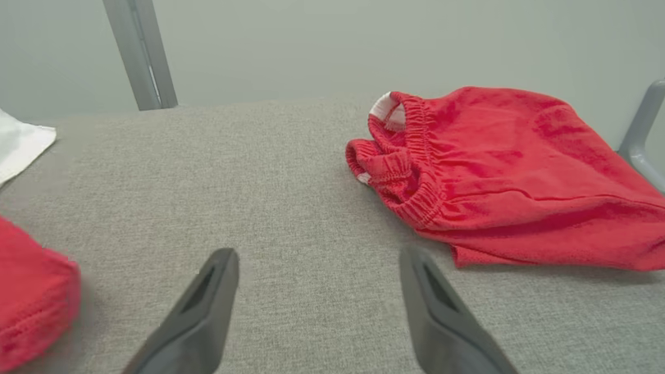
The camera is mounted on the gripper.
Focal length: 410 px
the point at (437, 249) vs the point at (90, 123), which is further away
The point at (90, 123)
the point at (295, 132) vs the point at (619, 342), which is further away
The point at (295, 132)
How far into the scene is the point at (105, 328), counting from the camera? No need to be exact.
Approximately 20 centimeters
Roughly how far is the point at (619, 342) from the point at (105, 328) in the actual scene? No need to be exact.
Approximately 27 centimeters
